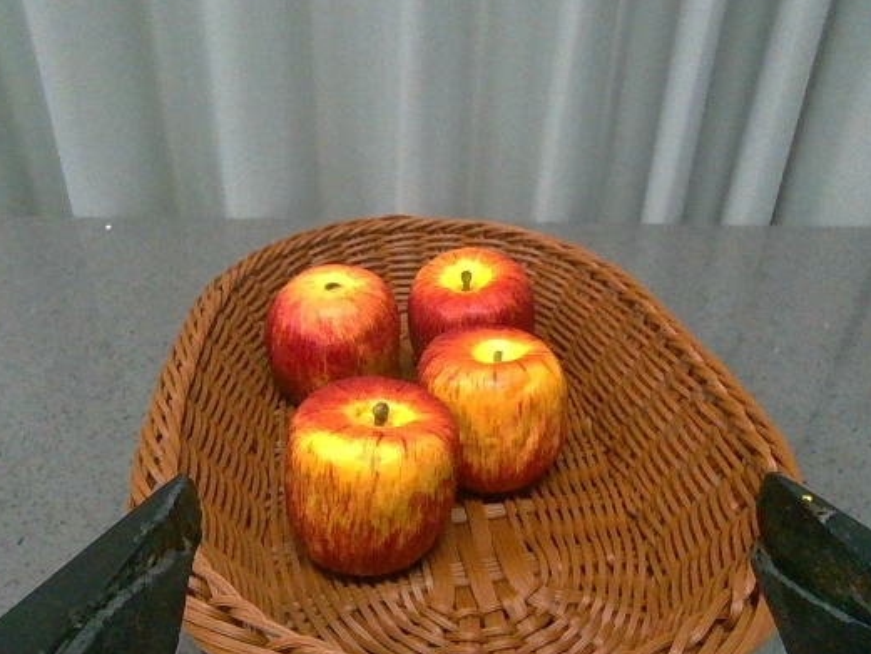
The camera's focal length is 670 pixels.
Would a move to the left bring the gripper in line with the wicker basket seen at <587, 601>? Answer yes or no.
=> No
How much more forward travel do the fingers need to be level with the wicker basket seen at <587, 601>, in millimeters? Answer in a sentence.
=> The wicker basket seen at <587, 601> lies ahead of the gripper tips, along the gripper axis, by 88 millimeters.
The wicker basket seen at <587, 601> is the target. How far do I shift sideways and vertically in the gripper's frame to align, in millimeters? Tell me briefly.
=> Shift 58 millimeters to the right and 137 millimeters down.
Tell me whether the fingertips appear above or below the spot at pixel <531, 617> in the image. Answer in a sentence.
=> In the image, the fingertips are above the spot at pixel <531, 617>.
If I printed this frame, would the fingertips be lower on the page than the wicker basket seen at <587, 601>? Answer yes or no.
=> No.
